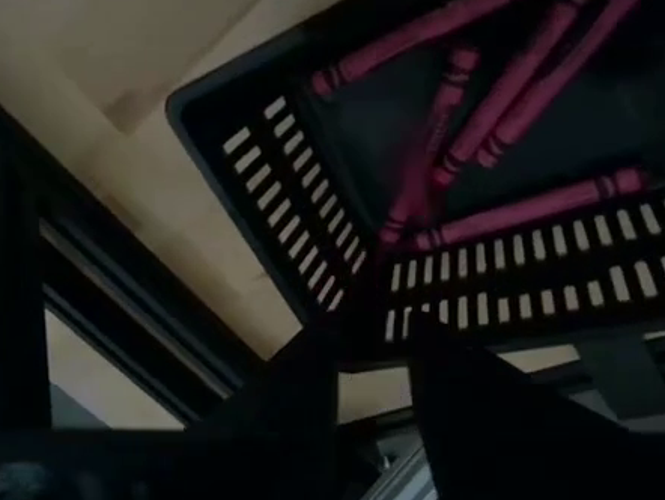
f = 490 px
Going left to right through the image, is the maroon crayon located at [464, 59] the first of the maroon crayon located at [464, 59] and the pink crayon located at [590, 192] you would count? yes
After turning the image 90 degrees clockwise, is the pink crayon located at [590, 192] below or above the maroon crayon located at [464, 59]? below
